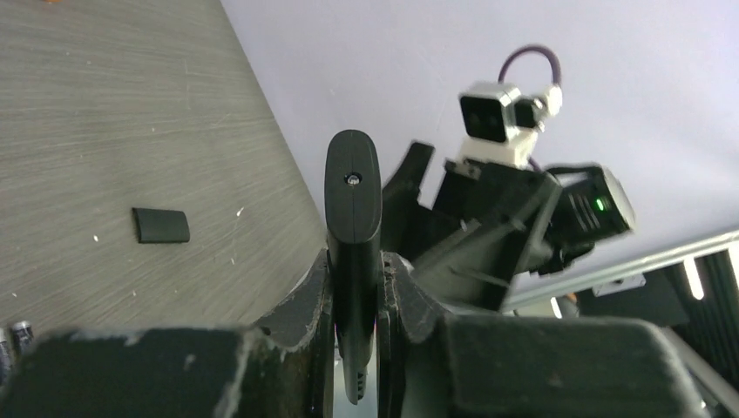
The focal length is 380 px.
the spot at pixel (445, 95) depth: 31.1 in
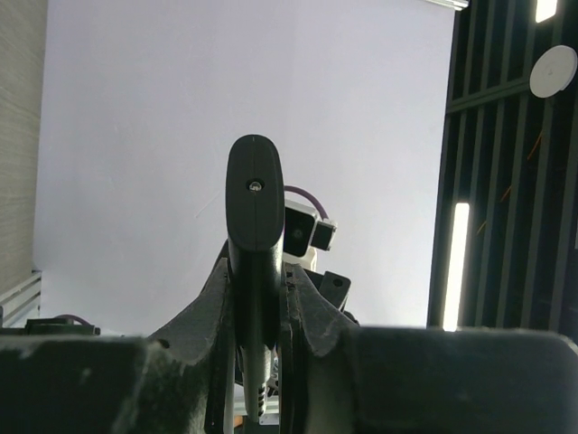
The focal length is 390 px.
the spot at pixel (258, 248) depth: 3.5 in
